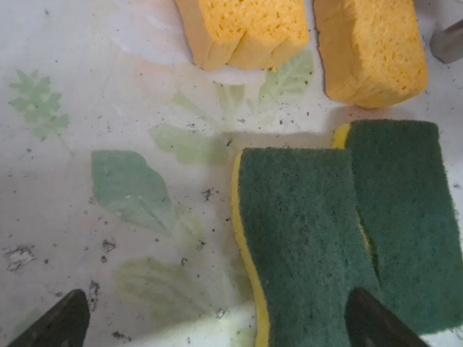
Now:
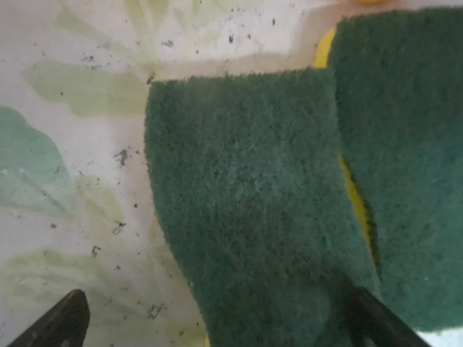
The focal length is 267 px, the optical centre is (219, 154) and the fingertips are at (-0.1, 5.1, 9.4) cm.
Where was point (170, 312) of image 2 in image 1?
[231, 315]
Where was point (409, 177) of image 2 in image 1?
[397, 224]
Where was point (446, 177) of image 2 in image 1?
[419, 226]
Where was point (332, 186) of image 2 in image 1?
[351, 225]
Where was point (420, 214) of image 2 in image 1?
[405, 250]
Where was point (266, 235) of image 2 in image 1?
[311, 254]
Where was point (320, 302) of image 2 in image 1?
[344, 306]
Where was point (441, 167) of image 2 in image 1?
[416, 219]
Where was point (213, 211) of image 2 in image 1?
[279, 234]
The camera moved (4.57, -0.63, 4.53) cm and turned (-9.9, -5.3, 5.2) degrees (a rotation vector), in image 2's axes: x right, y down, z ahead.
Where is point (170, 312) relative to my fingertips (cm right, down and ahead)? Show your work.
Match in image 1: (231, 315)
Lens distortion: small
Corrected for the turn = (231, 315) rotated by (9.9, 5.3, -5.2) degrees = (266, 256)
Disparity in x = 266 - 170 = 96 px
Pixels from centre = 266 - 219 = 47 px
Depth = (focal length * move right - pixels from centre * move ahead) / disparity = (267 * 4.57 - 47 * 4.53) / 96 = (1220.19 - 212.91) / 96 = 1007.28 / 96 = 10.5 cm
Right of the camera ~ -1.9 cm
Down from the camera ~ 5.8 cm
Offset = (right, down, depth) - fingertips = (-1.9, 5.8, 10.5) - (-0.1, 5.1, 9.4) = (-1.8, 0.7, 1.1) cm
Would the fingertips close on that exact spot? maybe
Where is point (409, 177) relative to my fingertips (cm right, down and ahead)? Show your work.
Match in image 1: (397, 224)
Lens distortion: small
Corrected for the turn = (397, 224) rotated by (9.9, 5.3, -5.2) degrees = (434, 161)
Disparity in x = 434 - 409 = 25 px
Pixels from centre = 434 - 219 = 215 px
Depth = (focal length * move right - pixels from centre * move ahead) / disparity = (267 * 4.57 - 215 * 4.53) / 25 = (1220.19 - 973.95) / 25 = 246.24 / 25 = 9.8 cm
Right of the camera = (x - centre x) * depth / focal length = (409 - 219) * 9.8 / 267 = 7.0 cm
Down from the camera = (y - centre y) * depth / focal length = (177 - 154) * 9.8 / 267 = 0.8 cm
Offset = (right, down, depth) - fingertips = (7.0, 0.8, 9.8) - (-0.1, 5.1, 9.4) = (7.1, -4.3, 0.4) cm
Would the fingertips close on that exact spot? no
